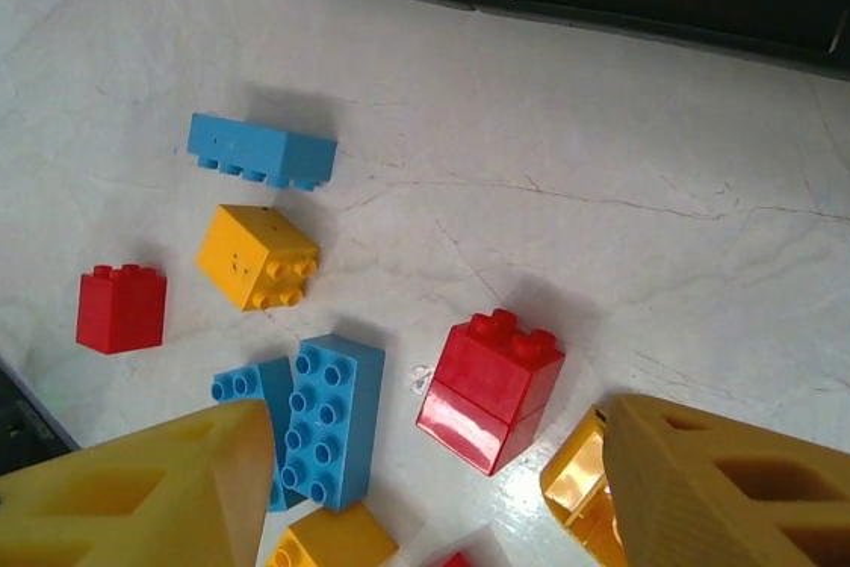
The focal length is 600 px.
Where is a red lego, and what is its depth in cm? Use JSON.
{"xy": [123, 301], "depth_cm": 31.1}
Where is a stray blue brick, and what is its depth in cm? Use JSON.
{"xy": [244, 150], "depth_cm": 25.5}
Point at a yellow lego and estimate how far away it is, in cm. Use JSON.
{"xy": [257, 257], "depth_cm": 24.8}
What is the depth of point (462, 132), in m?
0.235
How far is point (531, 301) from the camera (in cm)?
21.7
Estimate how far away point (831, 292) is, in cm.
16.9
